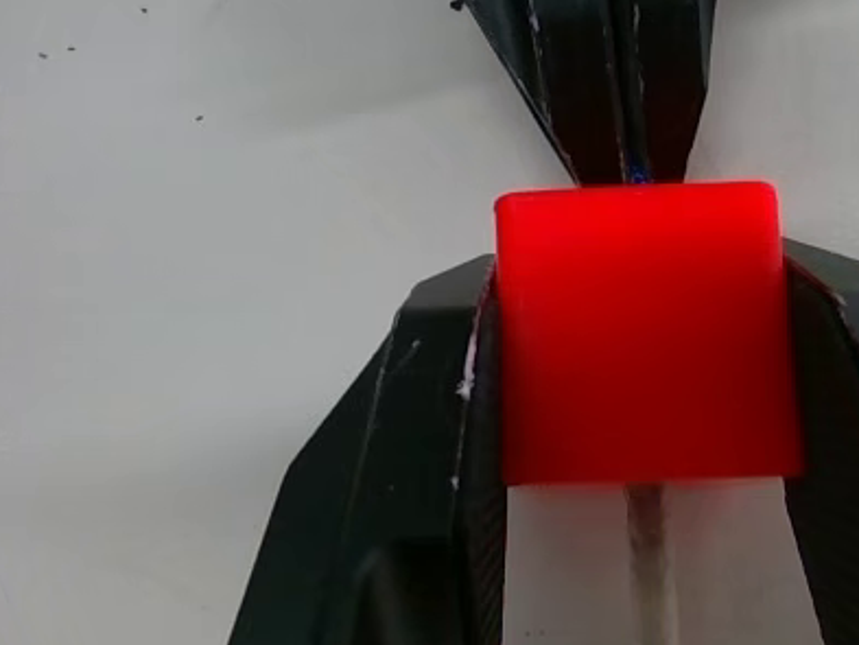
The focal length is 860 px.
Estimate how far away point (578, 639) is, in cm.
9.3
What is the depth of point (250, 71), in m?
0.120
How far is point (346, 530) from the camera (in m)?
0.060
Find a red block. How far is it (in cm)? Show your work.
Location: (643, 329)
Endpoints: (643, 184), (653, 481)
Apparent span = sqrt((653 - 643)^2 + (481 - 184)^2) = 297 px
Actual span: about 2.9 cm
Distance = focal length * actual span / apparent span = 860 * 2.9 / 297 = 8.4 cm
